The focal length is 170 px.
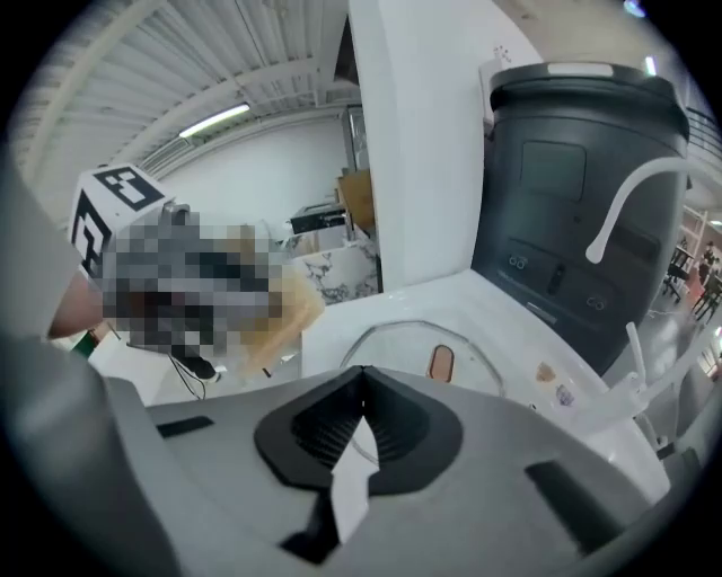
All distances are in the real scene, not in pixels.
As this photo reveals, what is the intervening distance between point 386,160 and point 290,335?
17.52 inches

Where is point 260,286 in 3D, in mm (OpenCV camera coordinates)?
(-86, 3, 127)

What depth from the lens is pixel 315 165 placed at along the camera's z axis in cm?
311.9

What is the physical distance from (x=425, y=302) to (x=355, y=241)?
58.0 centimetres

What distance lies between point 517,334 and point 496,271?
0.247 metres

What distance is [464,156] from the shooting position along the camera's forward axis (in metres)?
0.316

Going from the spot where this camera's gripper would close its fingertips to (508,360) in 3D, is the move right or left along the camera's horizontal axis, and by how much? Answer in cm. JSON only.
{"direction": "right", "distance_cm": 28.4}

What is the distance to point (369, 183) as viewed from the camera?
1317mm

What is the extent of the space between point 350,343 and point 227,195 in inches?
181.49

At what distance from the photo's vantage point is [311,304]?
0.433 feet

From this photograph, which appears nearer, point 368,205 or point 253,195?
point 368,205

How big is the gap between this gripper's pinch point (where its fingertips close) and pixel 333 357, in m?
0.232

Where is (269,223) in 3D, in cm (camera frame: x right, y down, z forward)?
(-222.8, -137.9, 353.4)

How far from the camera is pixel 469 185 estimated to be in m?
0.359

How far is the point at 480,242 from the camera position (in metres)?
0.498

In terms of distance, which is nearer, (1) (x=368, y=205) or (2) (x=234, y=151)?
(1) (x=368, y=205)

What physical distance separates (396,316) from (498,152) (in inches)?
20.93

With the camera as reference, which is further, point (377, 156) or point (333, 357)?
point (377, 156)

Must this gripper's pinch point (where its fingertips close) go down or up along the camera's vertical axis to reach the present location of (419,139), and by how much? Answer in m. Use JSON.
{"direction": "up", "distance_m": 0.353}

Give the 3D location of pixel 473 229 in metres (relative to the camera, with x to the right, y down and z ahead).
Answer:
(0.315, -0.155, 0.431)

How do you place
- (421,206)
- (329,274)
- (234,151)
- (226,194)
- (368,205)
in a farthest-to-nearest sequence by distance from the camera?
(226,194)
(234,151)
(368,205)
(329,274)
(421,206)

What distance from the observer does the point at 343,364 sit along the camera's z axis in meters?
0.296

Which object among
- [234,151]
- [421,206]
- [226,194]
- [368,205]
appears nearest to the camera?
[421,206]

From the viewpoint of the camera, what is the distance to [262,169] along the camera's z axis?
293.1 cm

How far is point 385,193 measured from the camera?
1.465 ft

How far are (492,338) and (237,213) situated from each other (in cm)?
471.8

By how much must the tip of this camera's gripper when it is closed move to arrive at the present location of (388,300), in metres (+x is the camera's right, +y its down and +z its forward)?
(0.067, -0.009, 0.310)
